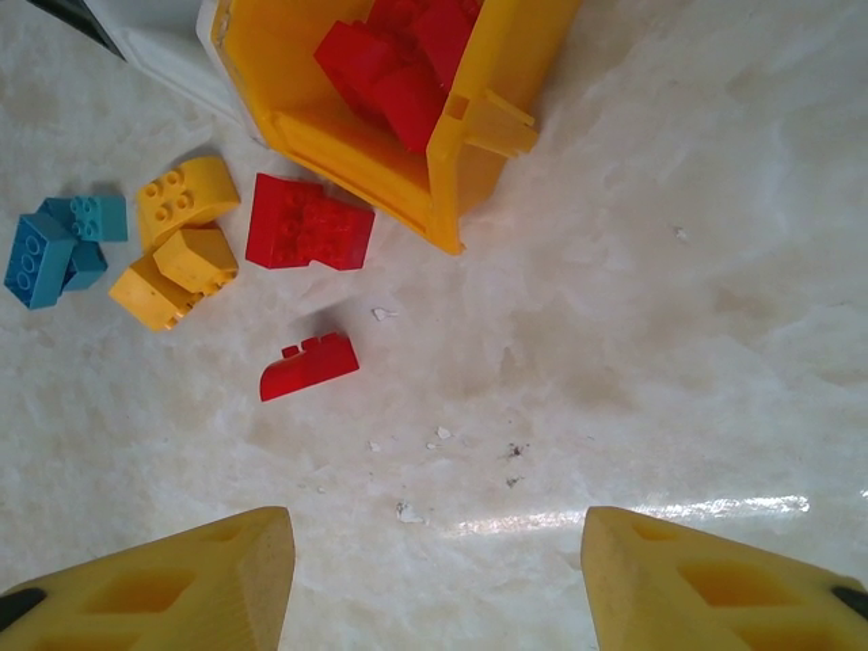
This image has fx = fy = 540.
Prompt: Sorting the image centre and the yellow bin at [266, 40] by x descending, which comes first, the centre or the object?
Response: The centre.

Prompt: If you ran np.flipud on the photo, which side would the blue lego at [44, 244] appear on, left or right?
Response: Left.

